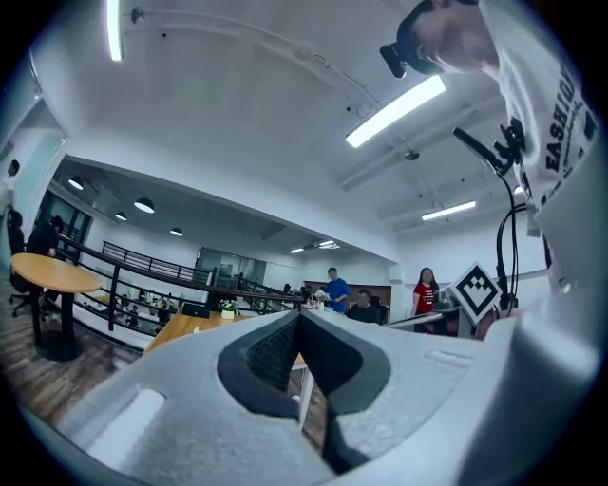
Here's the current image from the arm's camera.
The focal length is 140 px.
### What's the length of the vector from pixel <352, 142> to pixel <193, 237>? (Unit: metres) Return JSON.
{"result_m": 6.96}

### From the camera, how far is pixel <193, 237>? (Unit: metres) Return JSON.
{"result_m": 5.68}

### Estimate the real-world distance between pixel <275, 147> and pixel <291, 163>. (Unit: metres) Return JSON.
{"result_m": 0.42}

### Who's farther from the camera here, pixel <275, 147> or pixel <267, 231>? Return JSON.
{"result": "pixel <267, 231>"}

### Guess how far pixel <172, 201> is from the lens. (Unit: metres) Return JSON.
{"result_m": 4.78}

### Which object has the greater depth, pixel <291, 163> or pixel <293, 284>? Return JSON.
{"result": "pixel <293, 284>"}

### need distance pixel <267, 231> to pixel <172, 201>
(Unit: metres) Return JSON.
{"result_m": 4.45}

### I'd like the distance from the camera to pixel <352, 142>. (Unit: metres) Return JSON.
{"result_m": 1.47}

